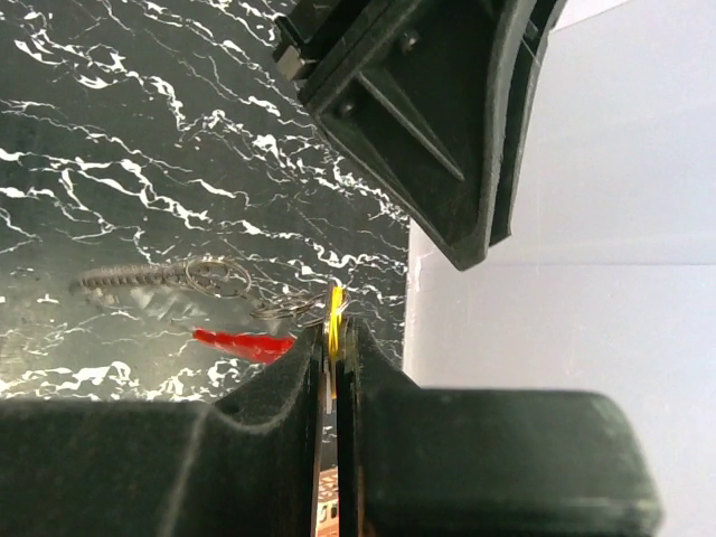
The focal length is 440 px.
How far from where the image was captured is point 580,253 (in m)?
0.68

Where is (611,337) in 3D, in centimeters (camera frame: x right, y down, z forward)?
(36.9, 9.5, 63.9)

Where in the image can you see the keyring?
(151, 278)

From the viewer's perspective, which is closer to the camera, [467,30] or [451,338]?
[467,30]

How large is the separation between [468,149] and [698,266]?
61.4 cm

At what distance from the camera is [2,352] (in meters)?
0.38

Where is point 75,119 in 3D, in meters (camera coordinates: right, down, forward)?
(-0.283, -0.153, 0.434)

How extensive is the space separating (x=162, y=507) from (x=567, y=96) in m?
0.85

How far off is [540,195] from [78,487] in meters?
0.79

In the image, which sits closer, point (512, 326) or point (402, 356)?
point (512, 326)

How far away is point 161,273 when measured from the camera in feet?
1.59

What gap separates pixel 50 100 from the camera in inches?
16.52

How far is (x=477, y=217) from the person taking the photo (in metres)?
0.15

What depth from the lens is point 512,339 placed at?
72.8 centimetres

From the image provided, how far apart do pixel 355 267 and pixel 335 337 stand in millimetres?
610

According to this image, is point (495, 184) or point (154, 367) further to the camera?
point (154, 367)

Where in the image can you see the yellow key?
(337, 302)

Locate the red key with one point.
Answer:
[241, 341]

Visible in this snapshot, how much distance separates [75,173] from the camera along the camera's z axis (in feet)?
1.42

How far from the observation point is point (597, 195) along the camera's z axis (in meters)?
0.68
